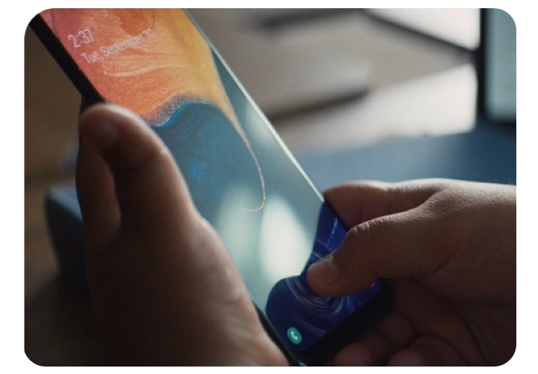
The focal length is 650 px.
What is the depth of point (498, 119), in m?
0.226
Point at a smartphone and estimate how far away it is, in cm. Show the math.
Position in the image: (222, 164)
Endpoints: (99, 9), (353, 337)
Apparent span = √((353 − 99)² + (337 − 9)²) = 415 px
Physical span ≈ 13.5 cm
Depth = focal length × physical span / apparent span = 650 × 13.5 / 415 = 21.1 cm
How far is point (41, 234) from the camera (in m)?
0.213
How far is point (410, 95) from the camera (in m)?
0.237
